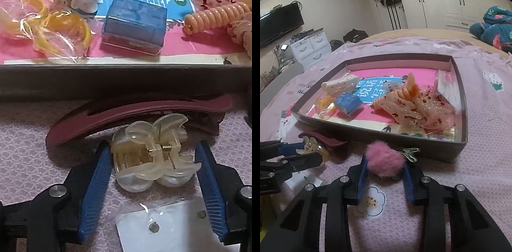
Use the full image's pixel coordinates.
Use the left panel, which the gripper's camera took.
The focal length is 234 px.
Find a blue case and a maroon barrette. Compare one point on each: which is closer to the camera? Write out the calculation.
Blue case: at (136, 27), depth: about 15.3 cm
Maroon barrette: at (138, 112), depth: about 10.9 cm
Comparison: 10.9 < 15.3
Closer to the camera: maroon barrette
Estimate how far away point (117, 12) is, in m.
0.152
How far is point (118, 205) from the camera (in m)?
0.107
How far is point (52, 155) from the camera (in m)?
0.111
